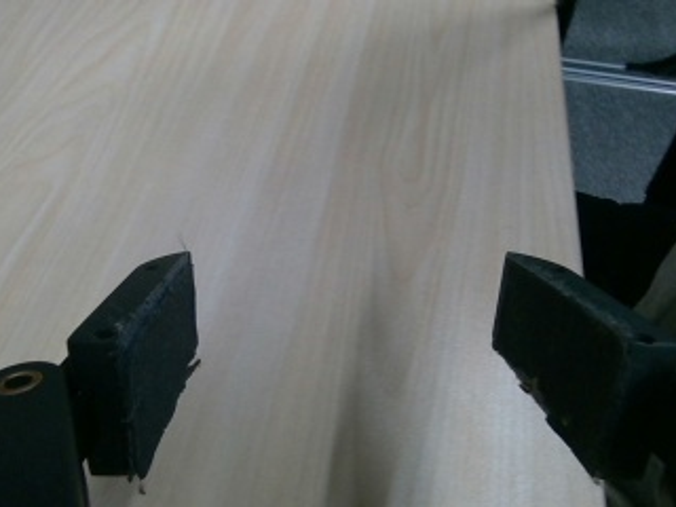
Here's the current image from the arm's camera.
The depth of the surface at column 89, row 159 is 0.207 m.
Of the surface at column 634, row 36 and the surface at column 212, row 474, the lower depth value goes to the surface at column 212, row 474.
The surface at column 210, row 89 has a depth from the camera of 0.235 m.
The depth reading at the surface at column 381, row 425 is 0.154 m.
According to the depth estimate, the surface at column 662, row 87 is 1.216 m from the camera.
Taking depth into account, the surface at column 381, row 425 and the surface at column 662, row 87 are 1.417 m apart.
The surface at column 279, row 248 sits 0.187 m from the camera.
